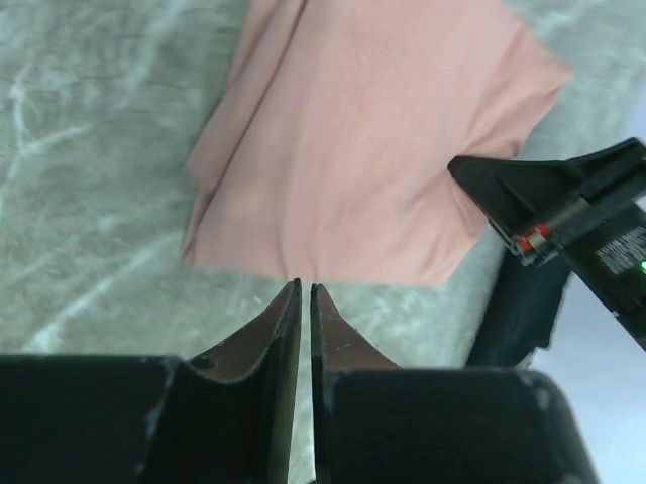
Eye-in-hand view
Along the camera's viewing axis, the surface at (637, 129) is 58 cm out.
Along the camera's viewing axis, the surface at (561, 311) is 70 cm out.
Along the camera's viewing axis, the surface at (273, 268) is 26 cm out.
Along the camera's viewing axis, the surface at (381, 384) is 3 cm out.
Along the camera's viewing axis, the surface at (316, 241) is 26 cm out.
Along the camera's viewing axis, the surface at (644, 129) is 57 cm out.
